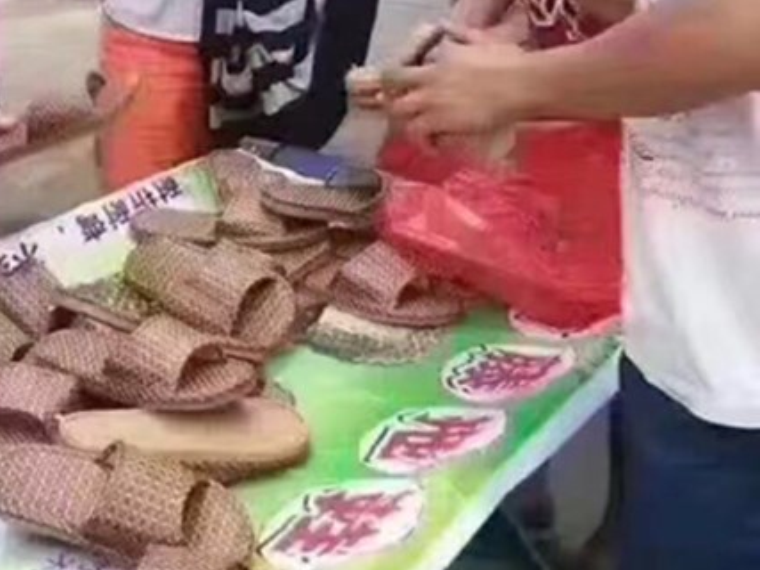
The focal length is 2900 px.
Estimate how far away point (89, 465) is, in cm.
273.0
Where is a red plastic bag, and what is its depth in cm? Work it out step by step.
Position in the image: (518, 221)
Edges: (388, 196), (620, 241)
Apparent span = sqrt((620 - 388)^2 + (241 - 196)^2) = 236 px
True span ≈ 26.2 cm
Depth = focal length * true span / apparent span = 2900 * 26.2 / 236 = 321.9 cm
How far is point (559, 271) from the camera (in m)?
3.21
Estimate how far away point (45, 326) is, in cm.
306.8
